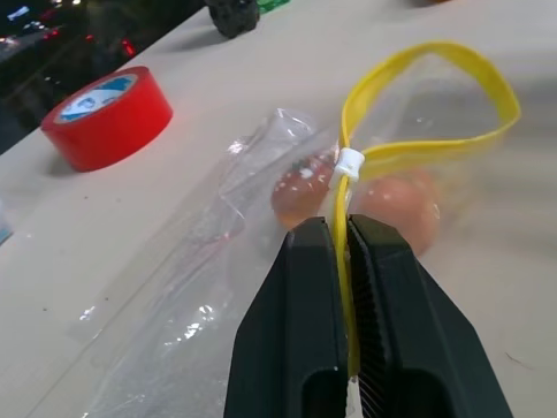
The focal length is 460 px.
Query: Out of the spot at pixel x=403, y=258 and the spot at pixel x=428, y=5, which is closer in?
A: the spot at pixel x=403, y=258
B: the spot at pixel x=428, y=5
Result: A
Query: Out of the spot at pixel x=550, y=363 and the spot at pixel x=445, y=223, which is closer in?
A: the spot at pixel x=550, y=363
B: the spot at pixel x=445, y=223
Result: A
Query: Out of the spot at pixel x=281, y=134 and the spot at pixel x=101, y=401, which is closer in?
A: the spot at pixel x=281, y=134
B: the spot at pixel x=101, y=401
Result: B
